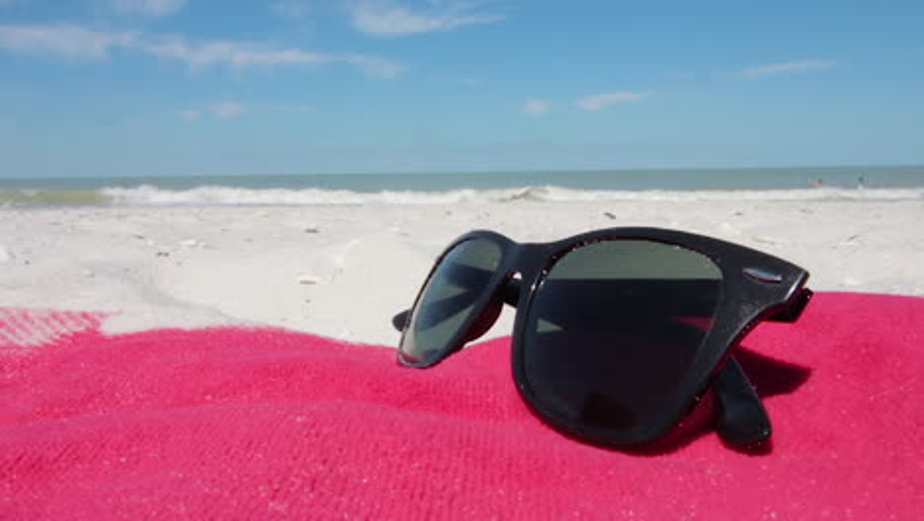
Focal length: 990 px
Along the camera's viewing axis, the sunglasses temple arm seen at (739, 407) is 28 cm out.
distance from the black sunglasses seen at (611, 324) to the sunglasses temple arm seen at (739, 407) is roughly 5 cm
